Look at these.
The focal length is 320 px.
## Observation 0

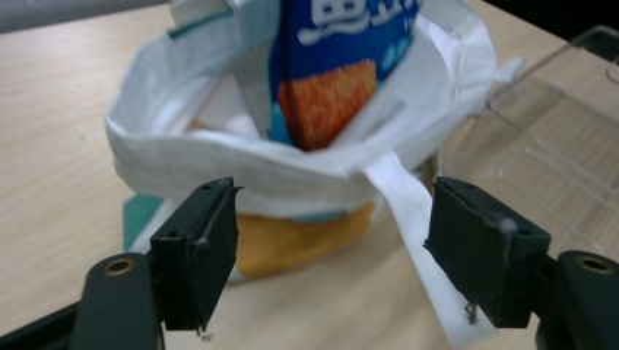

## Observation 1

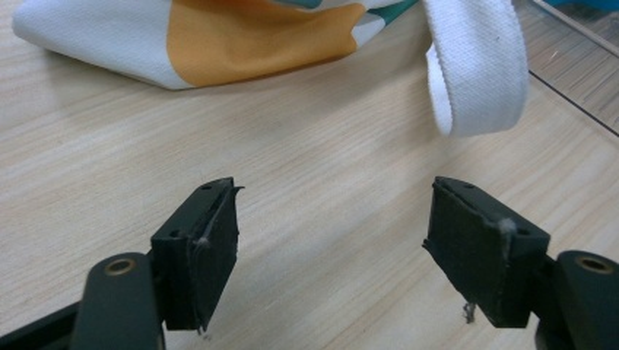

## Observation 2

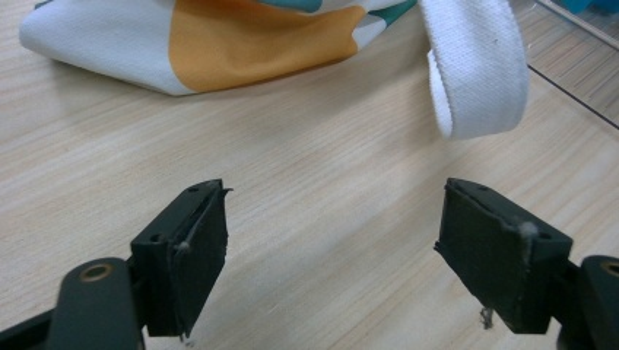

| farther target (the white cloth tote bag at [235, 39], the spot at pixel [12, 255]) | white cloth tote bag at [235, 39] |
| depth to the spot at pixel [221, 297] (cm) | 12 |
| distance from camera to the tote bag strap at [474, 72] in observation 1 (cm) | 9 |
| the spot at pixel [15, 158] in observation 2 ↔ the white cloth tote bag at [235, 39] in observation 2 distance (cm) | 11 |
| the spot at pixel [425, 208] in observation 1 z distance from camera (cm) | 15 |
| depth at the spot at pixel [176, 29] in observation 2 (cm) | 15 |
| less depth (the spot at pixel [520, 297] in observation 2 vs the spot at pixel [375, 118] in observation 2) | spot at pixel [520, 297] in observation 2 |
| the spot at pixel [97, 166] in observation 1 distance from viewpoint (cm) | 13 |
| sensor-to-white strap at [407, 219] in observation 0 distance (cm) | 13 |
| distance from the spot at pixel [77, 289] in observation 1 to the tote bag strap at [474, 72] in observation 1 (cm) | 15 |
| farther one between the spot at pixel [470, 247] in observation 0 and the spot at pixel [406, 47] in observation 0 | spot at pixel [406, 47] in observation 0 |
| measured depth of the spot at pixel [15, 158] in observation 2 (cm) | 13 |
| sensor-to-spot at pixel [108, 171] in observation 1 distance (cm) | 13 |
